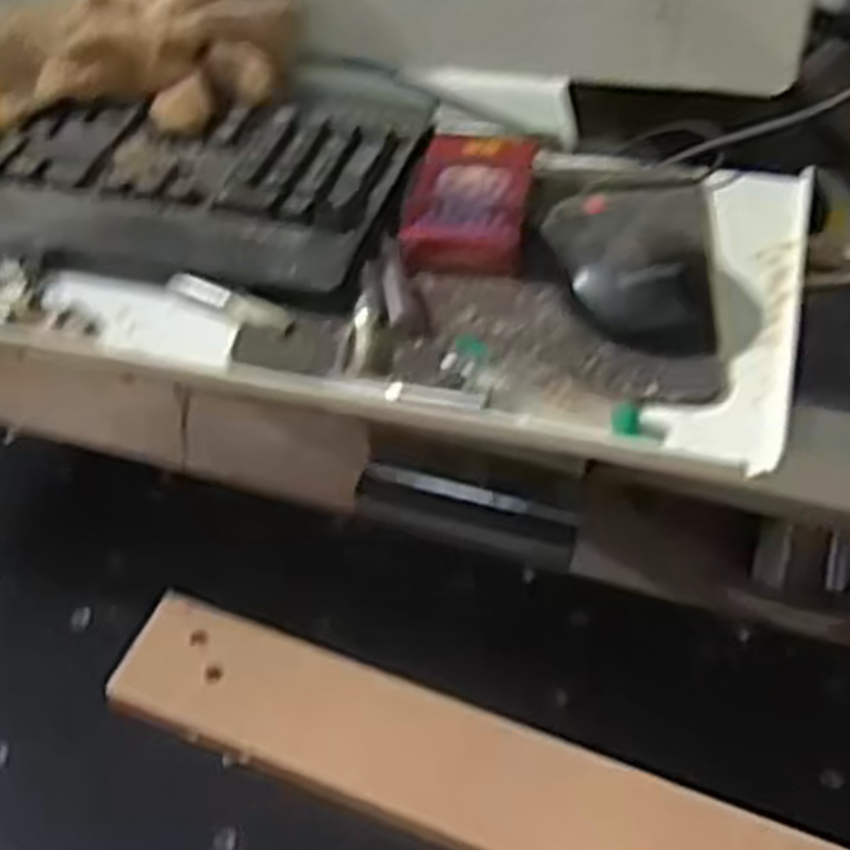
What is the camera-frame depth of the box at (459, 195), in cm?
59.5
